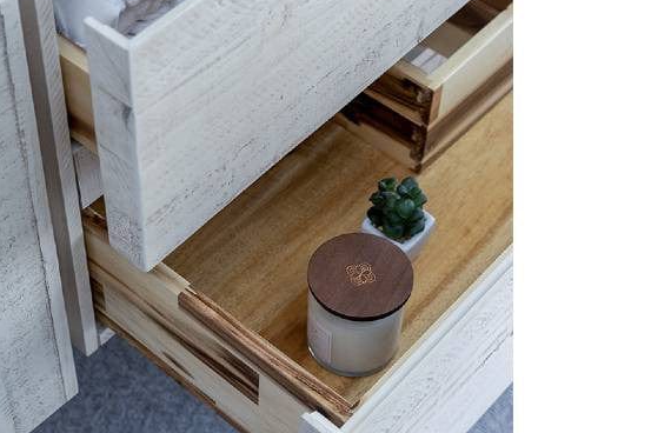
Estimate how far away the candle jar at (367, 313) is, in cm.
86.4
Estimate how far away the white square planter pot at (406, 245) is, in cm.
101.1
